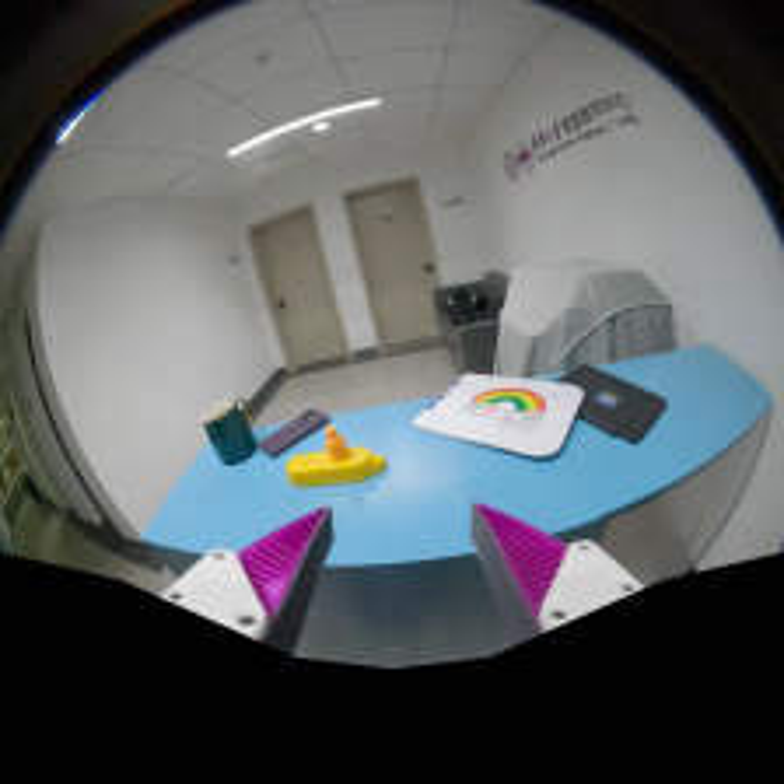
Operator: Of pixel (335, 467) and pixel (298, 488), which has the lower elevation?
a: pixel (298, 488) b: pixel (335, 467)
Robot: a
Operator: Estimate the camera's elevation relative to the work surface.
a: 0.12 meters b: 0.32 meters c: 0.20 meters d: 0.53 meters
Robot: b
